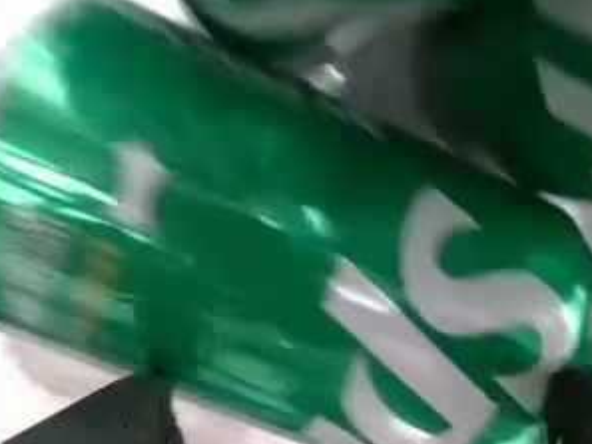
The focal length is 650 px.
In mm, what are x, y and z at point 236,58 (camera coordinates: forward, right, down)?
(103, -9, -25)

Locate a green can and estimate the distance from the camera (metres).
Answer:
(294,297), 0.093 metres

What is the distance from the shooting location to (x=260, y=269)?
9.2 cm

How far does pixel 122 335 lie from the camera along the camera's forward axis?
96 mm

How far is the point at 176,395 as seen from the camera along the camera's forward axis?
10.7cm

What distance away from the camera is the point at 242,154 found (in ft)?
0.306

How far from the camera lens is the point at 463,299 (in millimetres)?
95

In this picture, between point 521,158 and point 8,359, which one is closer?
point 521,158

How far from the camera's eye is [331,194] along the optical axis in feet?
0.308

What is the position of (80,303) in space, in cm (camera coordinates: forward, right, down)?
(9.4, -3.1, 1.2)

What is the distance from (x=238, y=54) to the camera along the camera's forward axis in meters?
0.104

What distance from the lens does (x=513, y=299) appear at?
9.6cm

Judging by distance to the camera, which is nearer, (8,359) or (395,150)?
(395,150)

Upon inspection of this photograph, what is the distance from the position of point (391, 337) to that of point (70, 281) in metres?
0.047

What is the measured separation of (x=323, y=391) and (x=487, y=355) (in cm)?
2.5

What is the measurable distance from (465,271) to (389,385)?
2.1 centimetres

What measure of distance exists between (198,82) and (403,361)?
51mm
